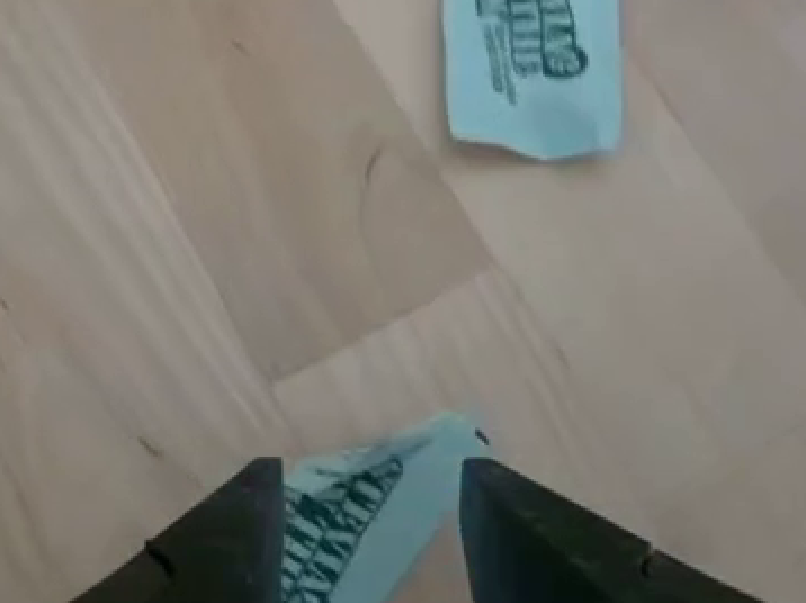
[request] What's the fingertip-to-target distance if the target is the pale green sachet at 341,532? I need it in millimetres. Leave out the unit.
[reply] 19
